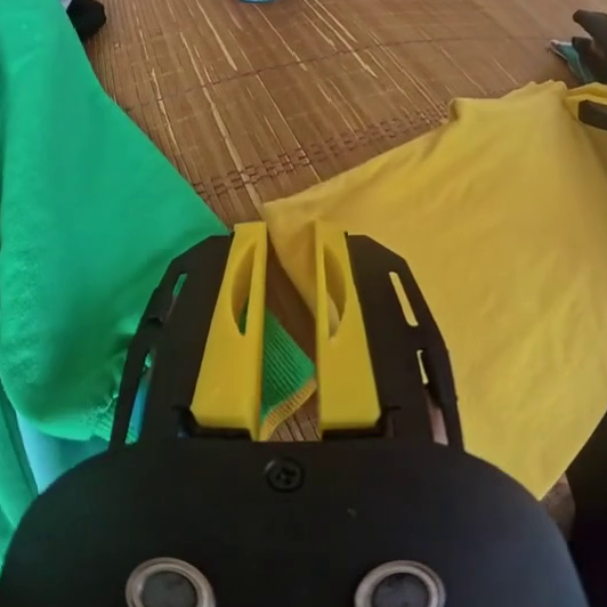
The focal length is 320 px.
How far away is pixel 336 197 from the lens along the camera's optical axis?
178 millimetres

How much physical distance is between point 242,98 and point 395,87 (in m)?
0.126

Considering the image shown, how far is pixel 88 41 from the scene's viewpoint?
0.629 feet

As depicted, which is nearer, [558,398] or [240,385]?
[240,385]

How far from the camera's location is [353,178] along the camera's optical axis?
0.596 ft

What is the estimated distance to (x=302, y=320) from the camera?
169mm

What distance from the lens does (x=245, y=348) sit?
3.16 inches

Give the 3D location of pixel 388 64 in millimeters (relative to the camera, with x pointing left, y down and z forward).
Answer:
(-76, -201, 219)

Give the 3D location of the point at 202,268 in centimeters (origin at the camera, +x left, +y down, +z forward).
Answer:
(3.2, -1.0, 9.8)

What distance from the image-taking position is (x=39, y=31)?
130 mm

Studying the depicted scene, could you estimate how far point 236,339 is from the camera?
0.082 m

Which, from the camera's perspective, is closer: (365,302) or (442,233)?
(365,302)

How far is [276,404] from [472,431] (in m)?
0.116

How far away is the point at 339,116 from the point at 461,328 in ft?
0.539

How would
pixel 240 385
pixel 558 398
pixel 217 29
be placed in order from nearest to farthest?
pixel 240 385
pixel 558 398
pixel 217 29

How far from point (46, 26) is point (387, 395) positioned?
1.029ft

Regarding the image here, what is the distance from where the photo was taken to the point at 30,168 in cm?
12.5

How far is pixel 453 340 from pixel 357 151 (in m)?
0.136

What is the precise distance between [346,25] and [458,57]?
0.120m

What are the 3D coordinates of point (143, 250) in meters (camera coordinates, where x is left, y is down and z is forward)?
(0.081, -0.024, 0.151)

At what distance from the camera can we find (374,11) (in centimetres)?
23.6

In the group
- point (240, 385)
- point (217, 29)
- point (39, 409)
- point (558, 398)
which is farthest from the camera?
point (217, 29)
